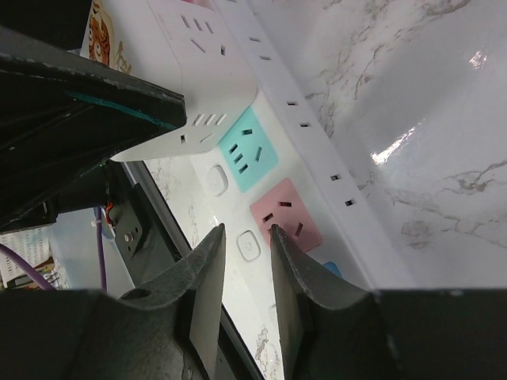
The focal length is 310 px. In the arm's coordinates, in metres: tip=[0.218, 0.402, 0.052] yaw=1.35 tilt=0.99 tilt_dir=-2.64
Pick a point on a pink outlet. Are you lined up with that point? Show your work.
Pink outlet: pixel (284, 215)
Where the gripper would land if it went straight down: (265, 228)
Error right in the picture ≈ 0.013 m
Error up in the picture ≈ 0.009 m
Picture right, in the arm's axes = (cos(yaw), sin(yaw)) = (cos(1.35), sin(1.35)) = (0.219, 0.976)
Picture up, in the arm's axes = (-sin(yaw), cos(yaw)) = (-0.976, 0.219)
Move = error right · picture right + error up · picture up = 0.013 · (0.219, 0.976) + 0.009 · (-0.976, 0.219) = (-0.006, 0.015) m
Target = tip + move = (0.218, 0.402) + (-0.006, 0.015) = (0.212, 0.417) m
Distance to move = √((-0.006)² + 0.015²) = 0.016 m
Lined up (within 0.02 m)? 0.016 < 0.02, so yes
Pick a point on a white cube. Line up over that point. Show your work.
White cube: pixel (210, 71)
Where the gripper would land if it went straight down: (265, 228)
Error right in the picture ≈ -0.003 m
Error up in the picture ≈ 0.072 m
Picture right, in the arm's axes = (cos(yaw), sin(yaw)) = (cos(1.35), sin(1.35)) = (0.219, 0.976)
Picture up, in the arm's axes = (-sin(yaw), cos(yaw)) = (-0.976, 0.219)
Move = error right · picture right + error up · picture up = -0.003 · (0.219, 0.976) + 0.072 · (-0.976, 0.219) = (-0.071, 0.013) m
Target = tip + move = (0.218, 0.402) + (-0.071, 0.013) = (0.147, 0.415) m
Distance to move = √((-0.071)² + 0.013²) = 0.072 m
Already lined up (within 0.02 m)? 0.072 ≥ 0.02, so no
